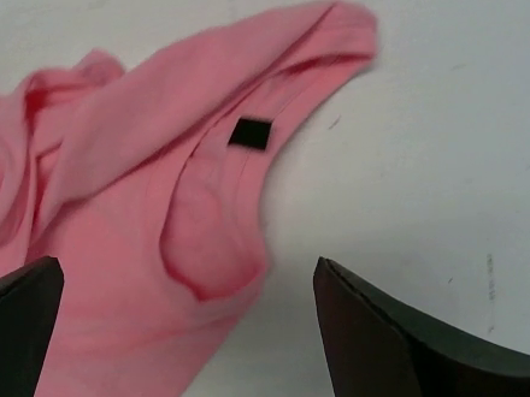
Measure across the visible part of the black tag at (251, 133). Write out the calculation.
Physical span: about 1.8 cm
Edges: (234, 130), (268, 136)
Span in pixels = sqrt((268 - 234)^2 + (136 - 130)^2) = 35 px
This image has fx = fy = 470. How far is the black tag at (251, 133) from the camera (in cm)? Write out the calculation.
Depth = focal length * physical span / span in pixels = 470 * 1.8 / 35 = 24.2 cm
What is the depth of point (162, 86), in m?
0.25
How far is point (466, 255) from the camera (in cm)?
27.1
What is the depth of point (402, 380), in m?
0.08
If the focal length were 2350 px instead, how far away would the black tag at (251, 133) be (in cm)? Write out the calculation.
Depth = focal length * physical span / span in pixels = 2350 * 1.8 / 35 = 120.9 cm
